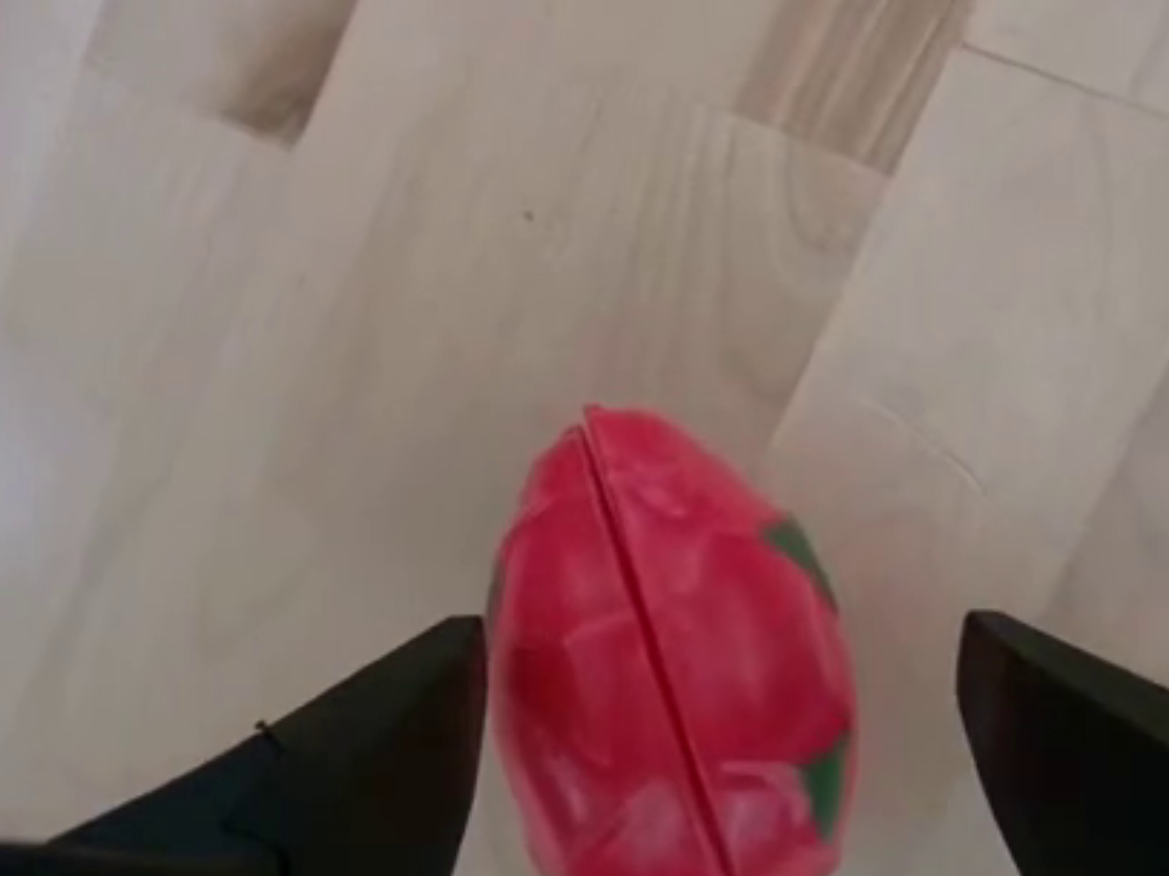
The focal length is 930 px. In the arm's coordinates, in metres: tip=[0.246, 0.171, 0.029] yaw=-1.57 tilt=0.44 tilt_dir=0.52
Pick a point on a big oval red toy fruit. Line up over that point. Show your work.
Big oval red toy fruit: pixel (673, 707)
Spot straight below the gripper: (719, 649)
Error right in the picture ~ -0.004 m
Error up in the picture ~ -0.006 m
Picture right, in the arm's axes = (cos(yaw), sin(yaw)) = (cos(-1.57), sin(-1.57)) = (0.001, -1.000)
Picture up, in the arm's axes = (-sin(yaw), cos(yaw)) = (1.000, 0.001)
Move = error right * picture right + error up * picture up = -0.004 * (0.001, -1.000) + (-0.006) * (1.000, 0.001) = (-0.006, 0.004) m
New position = tip + move = (0.246, 0.171) + (-0.006, 0.004) = (0.240, 0.175) m
Length of the move = sqrt((-0.006)**2 + 0.004**2) = 0.007 m
Already lined up (within 0.02 m)? 0.007 < 0.02, so yes
